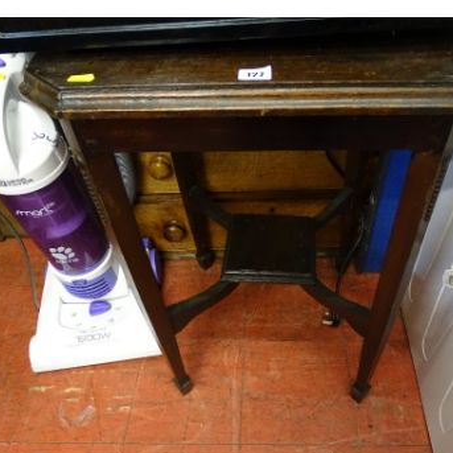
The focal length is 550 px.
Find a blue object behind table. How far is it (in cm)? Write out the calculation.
Pixel: (384, 208)
Edge pixels: (369, 271), (400, 149)
Span in pixels = sqrt((400 - 369)^2 + (271 - 149)^2) = 126 px
Real span ≈ 30.0 cm
Distance from the camera = focal length * real span / span in pixels = 550 * 30.0 / 126 = 131.0 cm
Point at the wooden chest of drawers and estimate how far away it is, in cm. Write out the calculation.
Pixel: (235, 193)
Edge pixels: (135, 206), (341, 182)
Span in pixels = sqrt((341 - 135)^2 + (206 - 182)^2) = 207 px
Real span ≈ 52.3 cm
Distance from the camera = focal length * real span / span in pixels = 550 * 52.3 / 207 = 139.0 cm
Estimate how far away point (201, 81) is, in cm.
73.2
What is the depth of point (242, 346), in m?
1.401
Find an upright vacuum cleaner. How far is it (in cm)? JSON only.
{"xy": [54, 229], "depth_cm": 110.2}
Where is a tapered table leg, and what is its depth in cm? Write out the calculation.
Pixel: (134, 252)
Edge pixels: (81, 136), (186, 390)
Span in pixels = sqrt((186 - 81)^2 + (390 - 136)^2) = 275 px
Real span ≈ 45.1 cm
Distance from the camera = focal length * real span / span in pixels = 550 * 45.1 / 275 = 90.2 cm
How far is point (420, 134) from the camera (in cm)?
74.7
